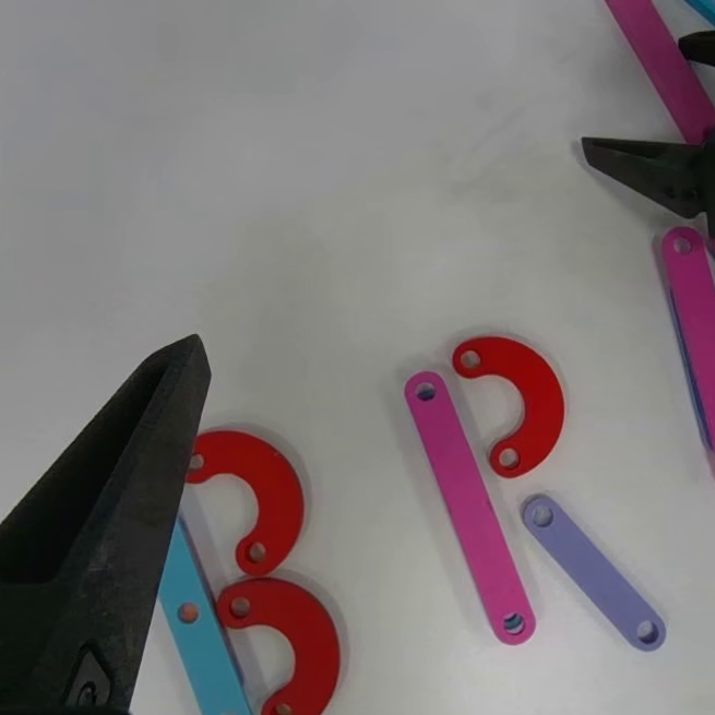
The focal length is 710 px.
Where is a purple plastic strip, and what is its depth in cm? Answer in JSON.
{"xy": [555, 531], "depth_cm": 32.8}
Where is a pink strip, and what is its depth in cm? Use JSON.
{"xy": [424, 391], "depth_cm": 33.5}
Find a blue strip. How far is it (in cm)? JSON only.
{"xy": [201, 642], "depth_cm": 31.0}
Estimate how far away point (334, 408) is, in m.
0.34
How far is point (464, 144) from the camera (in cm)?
35.9
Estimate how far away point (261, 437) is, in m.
0.34
